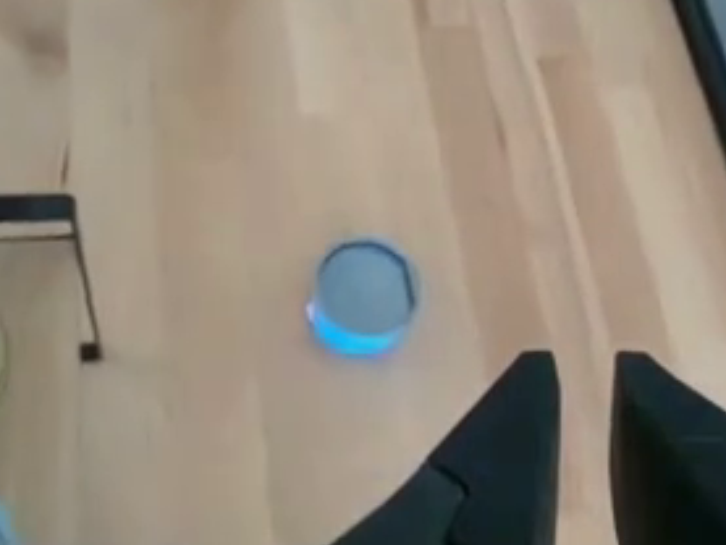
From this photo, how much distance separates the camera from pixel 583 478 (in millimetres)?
523

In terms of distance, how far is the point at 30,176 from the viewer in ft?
1.757

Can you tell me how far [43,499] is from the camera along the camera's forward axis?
1.060ft

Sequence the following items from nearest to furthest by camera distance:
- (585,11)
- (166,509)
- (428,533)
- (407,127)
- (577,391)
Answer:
(428,533) → (166,509) → (577,391) → (407,127) → (585,11)

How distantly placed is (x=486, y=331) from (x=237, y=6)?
0.289 meters

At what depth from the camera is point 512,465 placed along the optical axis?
77 millimetres

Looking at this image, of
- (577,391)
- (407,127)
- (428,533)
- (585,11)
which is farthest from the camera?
(585,11)

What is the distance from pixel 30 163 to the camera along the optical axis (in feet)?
1.769

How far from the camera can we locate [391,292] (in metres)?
0.521

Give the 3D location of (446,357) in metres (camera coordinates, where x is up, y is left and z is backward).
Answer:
(-0.054, -0.054, -0.538)

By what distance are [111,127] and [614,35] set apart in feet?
1.310

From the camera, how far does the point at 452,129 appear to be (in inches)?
24.08

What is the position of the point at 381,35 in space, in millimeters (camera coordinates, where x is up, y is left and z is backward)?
(176, -15, -634)

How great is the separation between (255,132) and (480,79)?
0.176m

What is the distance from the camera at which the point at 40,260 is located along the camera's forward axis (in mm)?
356

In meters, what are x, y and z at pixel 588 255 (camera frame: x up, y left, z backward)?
(0.012, -0.161, -0.592)

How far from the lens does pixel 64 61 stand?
1.877 feet

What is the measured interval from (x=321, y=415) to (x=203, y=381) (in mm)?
69

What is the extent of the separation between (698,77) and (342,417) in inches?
16.71

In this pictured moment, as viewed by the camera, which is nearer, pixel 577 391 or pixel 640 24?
pixel 577 391

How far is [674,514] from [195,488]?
0.432 m

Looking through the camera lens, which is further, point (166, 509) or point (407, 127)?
point (407, 127)

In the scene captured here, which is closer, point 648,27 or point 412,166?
point 412,166
